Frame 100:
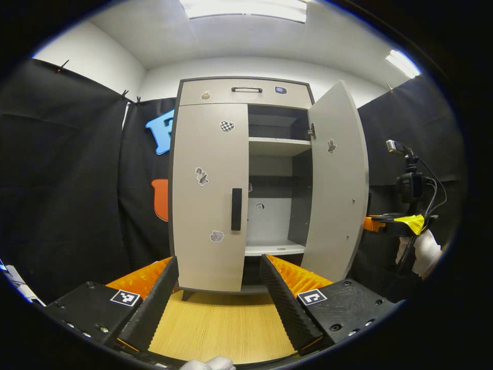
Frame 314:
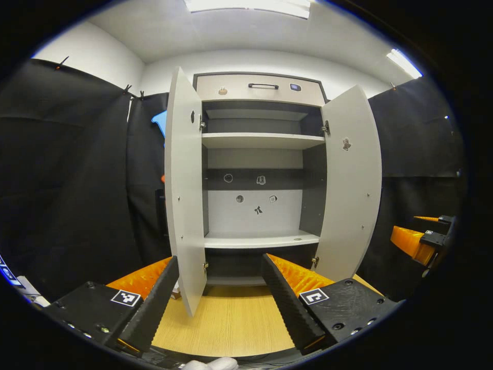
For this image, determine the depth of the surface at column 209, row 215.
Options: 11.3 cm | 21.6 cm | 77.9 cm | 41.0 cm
77.9 cm
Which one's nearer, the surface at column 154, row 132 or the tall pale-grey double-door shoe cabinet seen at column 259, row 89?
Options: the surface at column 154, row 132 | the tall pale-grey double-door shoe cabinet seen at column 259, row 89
the tall pale-grey double-door shoe cabinet seen at column 259, row 89
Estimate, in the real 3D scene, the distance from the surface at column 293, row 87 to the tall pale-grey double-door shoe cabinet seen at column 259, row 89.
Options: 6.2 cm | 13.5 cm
13.5 cm
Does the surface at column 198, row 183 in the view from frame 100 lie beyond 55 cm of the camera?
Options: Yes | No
No
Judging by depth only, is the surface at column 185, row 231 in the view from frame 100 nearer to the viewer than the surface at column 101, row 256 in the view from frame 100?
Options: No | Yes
Yes
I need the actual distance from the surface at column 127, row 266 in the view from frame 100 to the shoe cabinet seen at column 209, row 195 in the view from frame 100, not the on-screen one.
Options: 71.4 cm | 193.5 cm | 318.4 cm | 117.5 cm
71.4 cm
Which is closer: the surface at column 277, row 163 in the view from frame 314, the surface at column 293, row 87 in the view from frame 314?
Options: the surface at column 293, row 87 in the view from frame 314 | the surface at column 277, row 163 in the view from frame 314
the surface at column 293, row 87 in the view from frame 314
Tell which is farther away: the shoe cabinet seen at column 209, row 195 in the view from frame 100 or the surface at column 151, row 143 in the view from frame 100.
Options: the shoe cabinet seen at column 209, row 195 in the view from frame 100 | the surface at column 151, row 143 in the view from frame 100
the surface at column 151, row 143 in the view from frame 100
